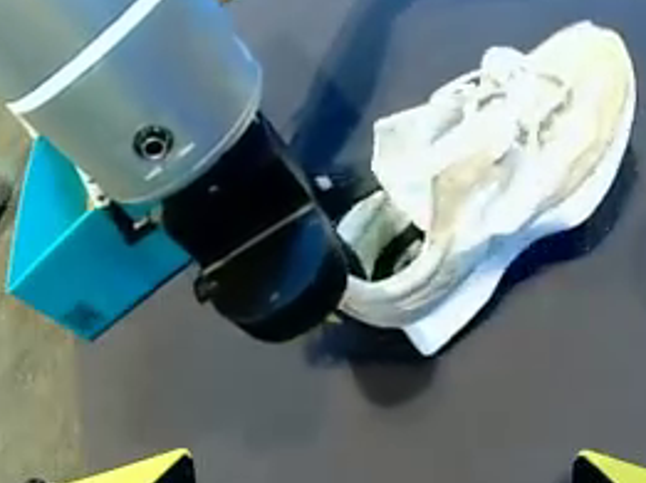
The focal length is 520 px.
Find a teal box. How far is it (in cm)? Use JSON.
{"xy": [75, 268], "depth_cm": 51.5}
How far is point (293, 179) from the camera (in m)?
0.255
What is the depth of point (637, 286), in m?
0.366
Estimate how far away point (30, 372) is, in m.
1.979
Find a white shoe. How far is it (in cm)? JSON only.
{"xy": [503, 162], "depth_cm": 32.9}
